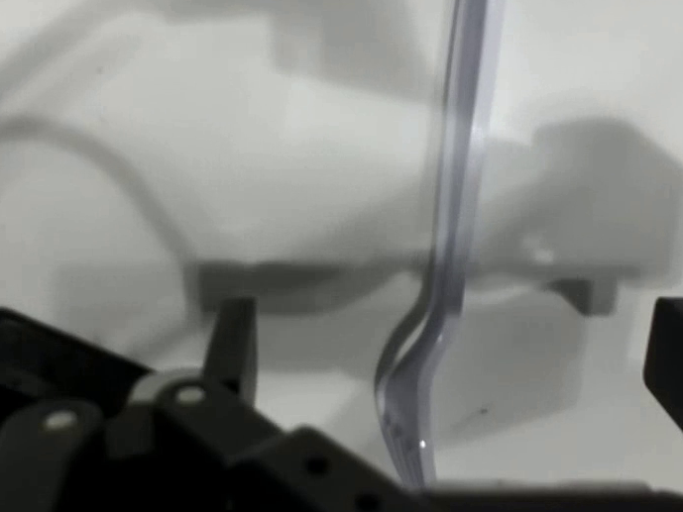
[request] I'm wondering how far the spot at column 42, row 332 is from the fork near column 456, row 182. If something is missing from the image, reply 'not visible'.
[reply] around 11.0 cm
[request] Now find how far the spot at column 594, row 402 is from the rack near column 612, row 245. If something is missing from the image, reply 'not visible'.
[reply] not visible
